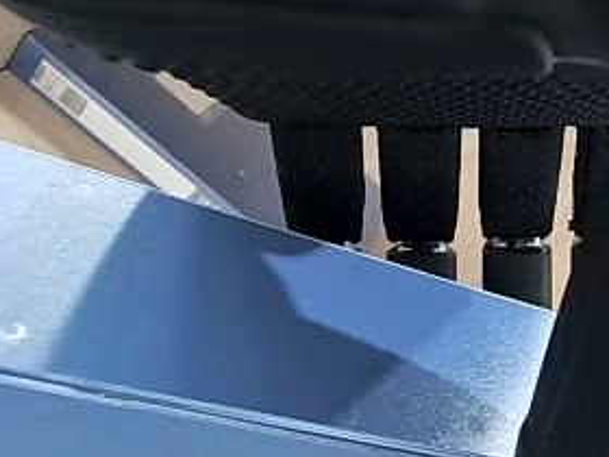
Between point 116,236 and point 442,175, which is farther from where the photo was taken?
point 442,175

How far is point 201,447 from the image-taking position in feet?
0.313

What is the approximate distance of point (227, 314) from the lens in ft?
0.340

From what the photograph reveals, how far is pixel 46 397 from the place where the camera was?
9.4cm

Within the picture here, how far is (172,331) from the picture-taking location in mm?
101

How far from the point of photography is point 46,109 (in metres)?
0.599

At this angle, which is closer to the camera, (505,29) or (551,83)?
(505,29)

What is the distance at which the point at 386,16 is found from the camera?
0.190 ft

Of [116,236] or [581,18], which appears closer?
[581,18]

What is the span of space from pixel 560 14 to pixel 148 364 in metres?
0.071

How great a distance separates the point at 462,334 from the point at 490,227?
0.041 meters

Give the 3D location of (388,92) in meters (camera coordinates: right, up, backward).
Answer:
(0.012, 0.019, -0.095)

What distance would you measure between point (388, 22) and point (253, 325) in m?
0.056

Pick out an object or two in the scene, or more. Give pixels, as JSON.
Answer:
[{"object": "blue folder", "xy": [66, 438]}]

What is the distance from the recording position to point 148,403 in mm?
95

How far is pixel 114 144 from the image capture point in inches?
23.67

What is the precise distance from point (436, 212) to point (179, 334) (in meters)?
0.067

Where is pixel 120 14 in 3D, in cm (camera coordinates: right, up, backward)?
(-1.6, 2.0, -6.8)
